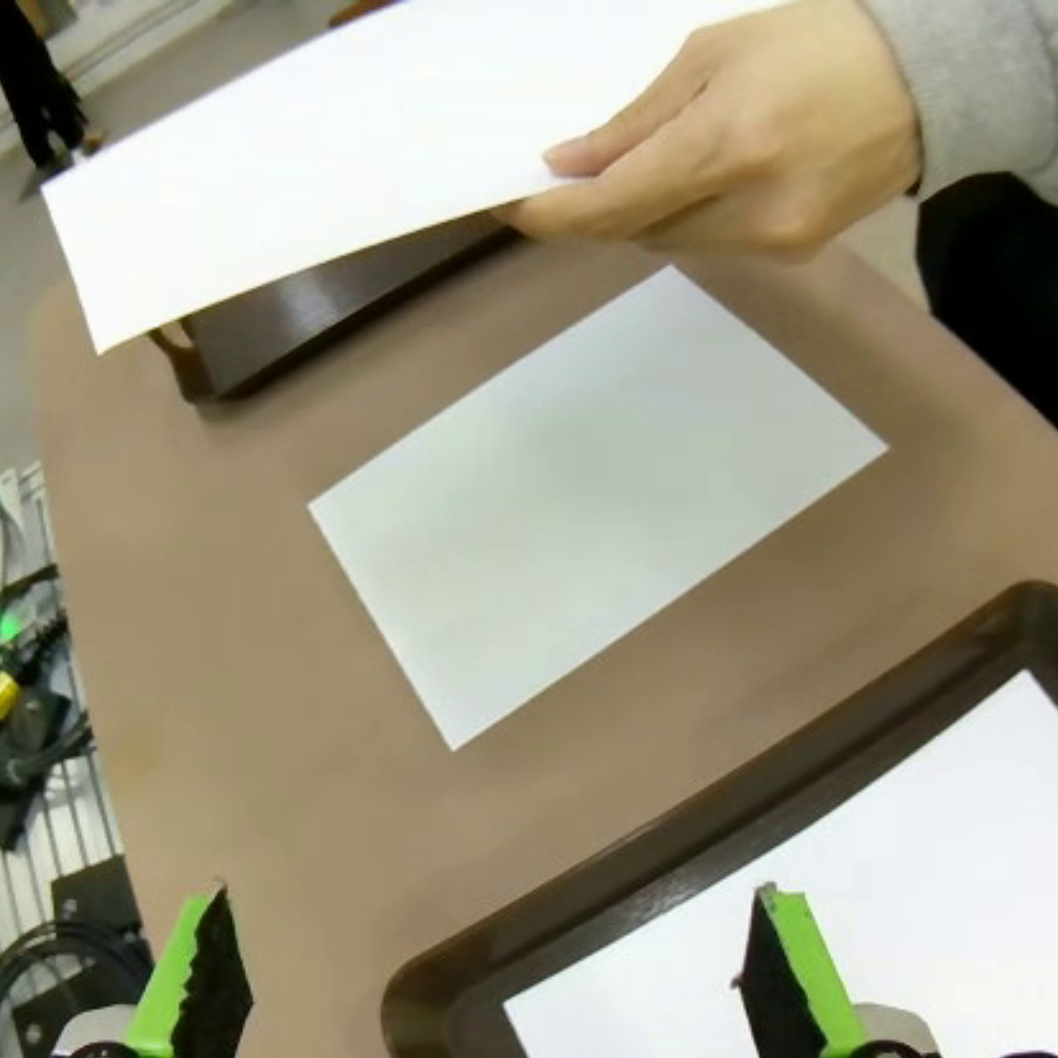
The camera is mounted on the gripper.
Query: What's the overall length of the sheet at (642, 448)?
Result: about 29.4 centimetres
